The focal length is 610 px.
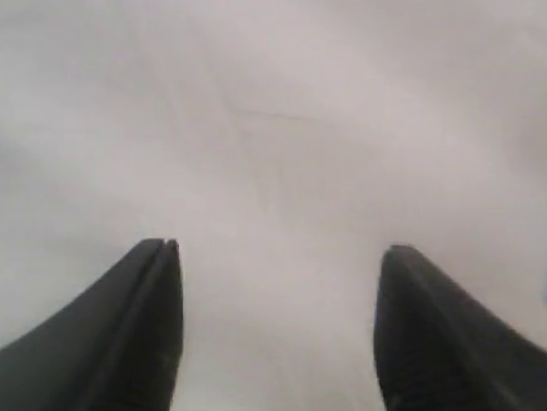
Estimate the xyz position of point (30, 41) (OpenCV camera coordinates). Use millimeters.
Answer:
(-152, -102, 383)

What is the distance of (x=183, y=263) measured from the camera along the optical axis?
16.96 inches

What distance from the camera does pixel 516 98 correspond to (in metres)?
0.45

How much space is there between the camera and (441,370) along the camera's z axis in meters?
0.09

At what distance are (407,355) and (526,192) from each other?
0.40 metres

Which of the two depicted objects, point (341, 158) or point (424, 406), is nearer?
point (424, 406)

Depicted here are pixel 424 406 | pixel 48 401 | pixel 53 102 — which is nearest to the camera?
pixel 48 401

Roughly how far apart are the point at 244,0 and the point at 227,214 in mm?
146

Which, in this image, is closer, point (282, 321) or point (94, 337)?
point (94, 337)

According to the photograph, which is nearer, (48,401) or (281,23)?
(48,401)

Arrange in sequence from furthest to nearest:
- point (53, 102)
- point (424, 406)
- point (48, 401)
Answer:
point (53, 102) → point (424, 406) → point (48, 401)

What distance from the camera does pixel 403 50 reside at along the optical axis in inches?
16.72

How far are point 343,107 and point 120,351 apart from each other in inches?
13.86

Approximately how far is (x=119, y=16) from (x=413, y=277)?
0.34 meters

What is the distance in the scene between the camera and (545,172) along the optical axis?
1.527 feet

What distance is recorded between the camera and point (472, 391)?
76mm

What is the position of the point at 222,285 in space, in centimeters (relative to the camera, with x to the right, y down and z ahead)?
(-3.6, 5.5, 44.0)

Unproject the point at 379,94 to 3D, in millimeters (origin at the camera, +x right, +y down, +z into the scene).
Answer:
(75, -78, 429)

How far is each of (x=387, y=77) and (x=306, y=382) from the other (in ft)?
0.76

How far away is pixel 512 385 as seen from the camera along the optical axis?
71mm

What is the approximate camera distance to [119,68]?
39.5 centimetres

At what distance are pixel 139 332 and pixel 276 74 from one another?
33.0cm

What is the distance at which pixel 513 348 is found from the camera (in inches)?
3.19
